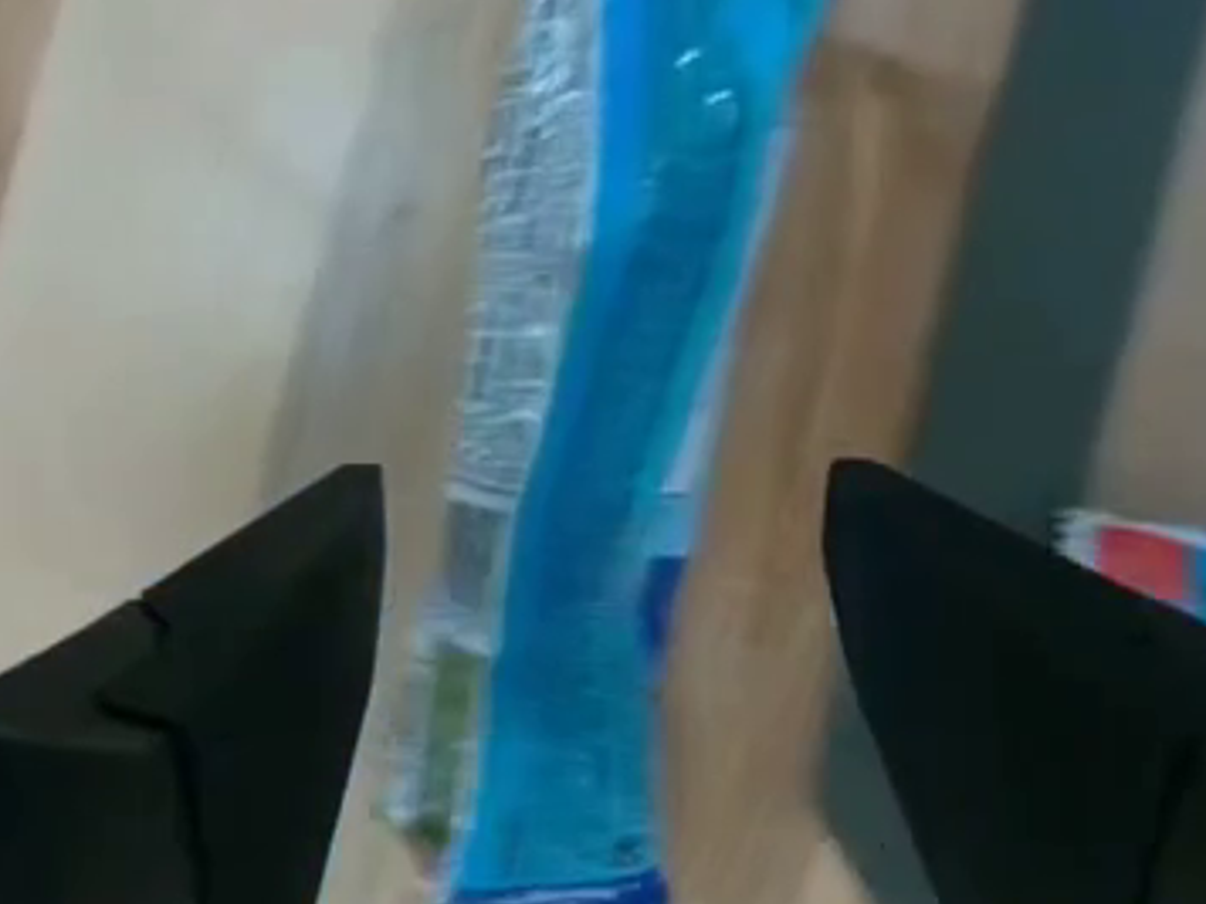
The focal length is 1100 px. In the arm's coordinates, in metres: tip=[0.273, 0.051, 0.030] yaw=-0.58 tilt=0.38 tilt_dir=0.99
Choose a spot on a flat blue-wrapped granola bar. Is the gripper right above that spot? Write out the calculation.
Flat blue-wrapped granola bar: at (614, 350)
Where the gripper would land: (601, 495)
Gap right in the image ≈ 0.001 m
Gap up in the image ≈ 0.016 m
Image right, in the arm's axes = (cos(yaw), sin(yaw)) = (cos(-0.58), sin(-0.58)) = (0.836, -0.548)
Image up, in the arm's axes = (-sin(yaw), cos(yaw)) = (0.548, 0.836)
Move = gap right × image right + gap up × image up = 0.001 × (0.836, -0.548) + 0.016 × (0.548, 0.836) = (0.010, 0.013) m
Goal = tip + move = (0.273, 0.051) + (0.010, 0.013) = (0.283, 0.064) m
Length of the move = √(0.010² + 0.013²) = 0.016 m
Lined up (within 0.02 m)? 0.016 < 0.02, so yes
